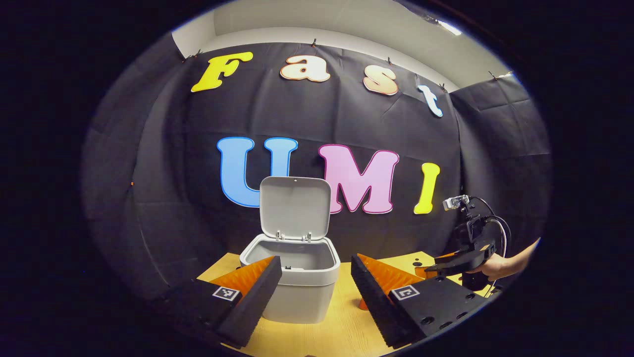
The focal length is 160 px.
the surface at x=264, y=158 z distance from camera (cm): 58.0
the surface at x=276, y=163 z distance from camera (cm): 58.6
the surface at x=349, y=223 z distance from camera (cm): 66.9
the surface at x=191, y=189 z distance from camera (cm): 56.1
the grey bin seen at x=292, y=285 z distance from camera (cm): 24.2
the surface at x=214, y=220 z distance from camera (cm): 60.3
